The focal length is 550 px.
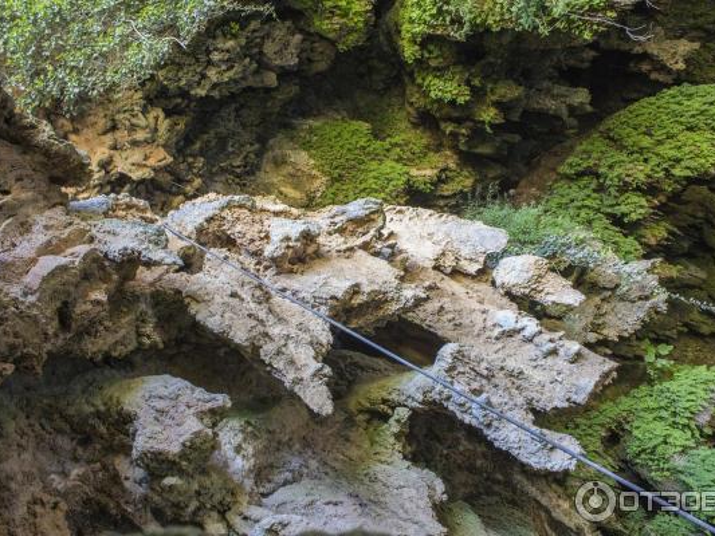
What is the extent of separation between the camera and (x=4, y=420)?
266 centimetres

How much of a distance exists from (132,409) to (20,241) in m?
1.03

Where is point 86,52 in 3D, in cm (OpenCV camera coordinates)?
(-253, -201, 524)

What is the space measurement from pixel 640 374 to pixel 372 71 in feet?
15.6

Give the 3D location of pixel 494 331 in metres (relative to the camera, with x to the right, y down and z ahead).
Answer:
(1.06, 0.49, 4.23)

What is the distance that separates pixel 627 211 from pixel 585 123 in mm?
1593

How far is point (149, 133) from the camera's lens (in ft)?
18.0

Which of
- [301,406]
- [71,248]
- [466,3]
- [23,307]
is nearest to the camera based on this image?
[23,307]

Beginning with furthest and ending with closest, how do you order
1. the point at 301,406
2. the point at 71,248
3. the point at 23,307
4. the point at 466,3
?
the point at 466,3 > the point at 301,406 > the point at 71,248 > the point at 23,307

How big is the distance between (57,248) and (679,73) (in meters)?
7.33

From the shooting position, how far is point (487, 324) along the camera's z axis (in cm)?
428

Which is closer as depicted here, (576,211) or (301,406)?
(301,406)

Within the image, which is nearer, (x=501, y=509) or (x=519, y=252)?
(x=501, y=509)

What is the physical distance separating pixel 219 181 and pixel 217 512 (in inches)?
165

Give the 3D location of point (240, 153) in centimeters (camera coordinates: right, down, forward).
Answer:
(-134, -132, 640)

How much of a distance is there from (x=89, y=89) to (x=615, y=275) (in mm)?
5440

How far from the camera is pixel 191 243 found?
3545 millimetres

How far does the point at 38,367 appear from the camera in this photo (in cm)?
257

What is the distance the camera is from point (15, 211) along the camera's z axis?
9.99 ft

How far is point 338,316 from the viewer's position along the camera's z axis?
371 cm

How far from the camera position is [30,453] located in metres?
2.69

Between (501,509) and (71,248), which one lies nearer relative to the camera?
(71,248)

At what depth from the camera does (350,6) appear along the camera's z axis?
6.19 meters
